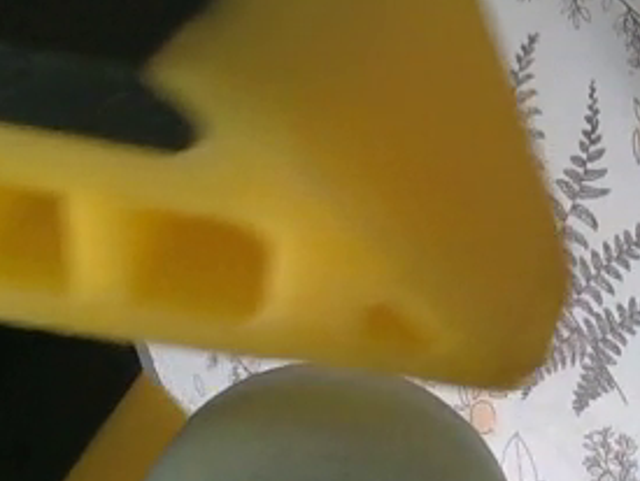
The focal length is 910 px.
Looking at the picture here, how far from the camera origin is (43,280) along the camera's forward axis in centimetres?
5.8

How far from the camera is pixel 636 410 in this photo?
25.5cm

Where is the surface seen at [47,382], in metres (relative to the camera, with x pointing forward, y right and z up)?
(0.150, -0.046, -0.024)

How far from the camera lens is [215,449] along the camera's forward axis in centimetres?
7.9

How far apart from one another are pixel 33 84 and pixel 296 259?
1.9 centimetres

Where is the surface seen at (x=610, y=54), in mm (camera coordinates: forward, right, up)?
(278, 86, 54)

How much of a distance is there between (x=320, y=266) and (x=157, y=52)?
17 millimetres

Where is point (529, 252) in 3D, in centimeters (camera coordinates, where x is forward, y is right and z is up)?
(7.0, 1.6, -0.1)

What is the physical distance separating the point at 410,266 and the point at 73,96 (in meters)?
0.023

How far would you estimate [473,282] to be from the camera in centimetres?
6.4

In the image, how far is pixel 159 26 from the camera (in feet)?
0.155

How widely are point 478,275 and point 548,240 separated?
0.035 ft

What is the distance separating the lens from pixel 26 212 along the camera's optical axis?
0.058m

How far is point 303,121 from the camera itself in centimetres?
5.0

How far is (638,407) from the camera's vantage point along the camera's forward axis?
0.254 meters

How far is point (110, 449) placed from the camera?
143 mm
